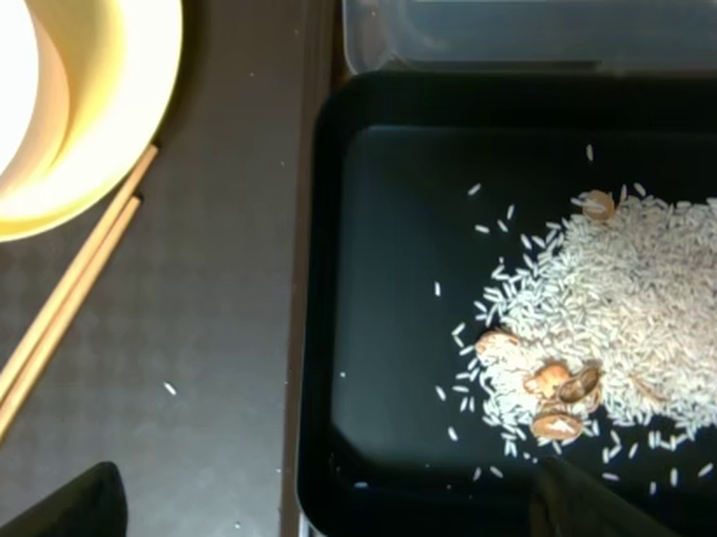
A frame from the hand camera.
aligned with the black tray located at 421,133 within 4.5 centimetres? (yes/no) No
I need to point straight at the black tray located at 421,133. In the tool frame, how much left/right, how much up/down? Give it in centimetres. 4.5 centimetres right; 3.5 centimetres up
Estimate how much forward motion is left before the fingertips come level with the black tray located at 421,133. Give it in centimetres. About 19.1 centimetres
